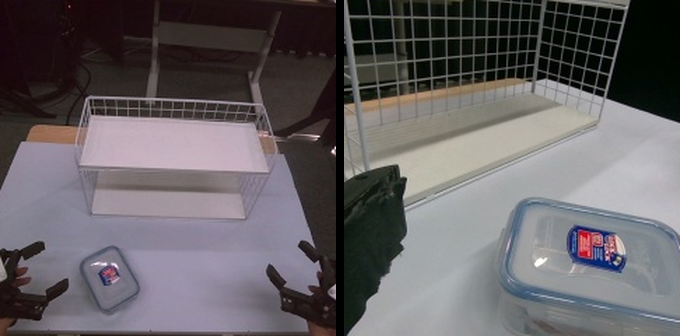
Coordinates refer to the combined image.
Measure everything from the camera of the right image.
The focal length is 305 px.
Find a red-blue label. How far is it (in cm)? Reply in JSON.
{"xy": [601, 261], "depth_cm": 18.8}
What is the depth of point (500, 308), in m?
0.202
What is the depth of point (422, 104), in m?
0.469
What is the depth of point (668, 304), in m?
0.167
